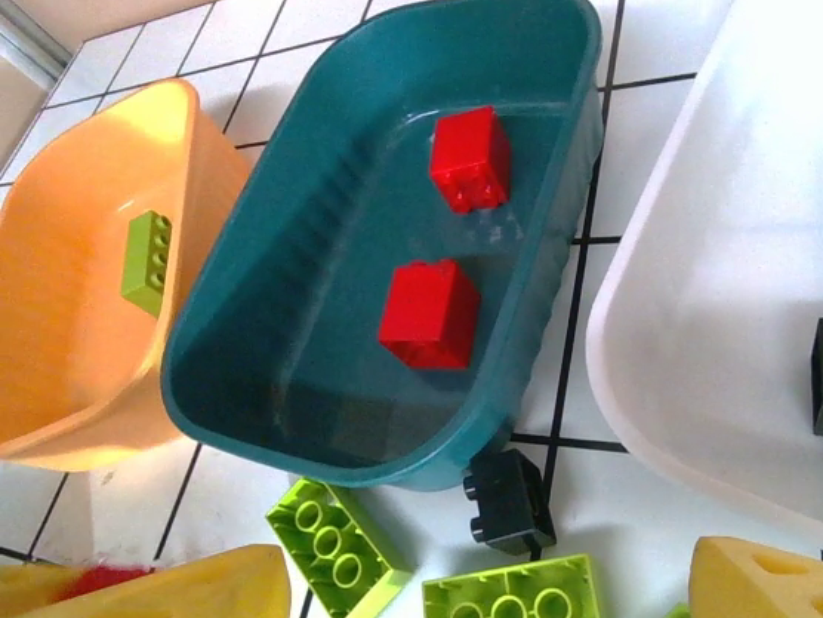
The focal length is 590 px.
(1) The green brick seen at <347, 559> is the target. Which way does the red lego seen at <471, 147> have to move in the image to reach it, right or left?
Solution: Left
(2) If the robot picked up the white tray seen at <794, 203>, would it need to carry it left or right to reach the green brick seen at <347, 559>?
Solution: Left
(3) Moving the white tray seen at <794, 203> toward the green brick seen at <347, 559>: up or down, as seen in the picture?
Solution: Down
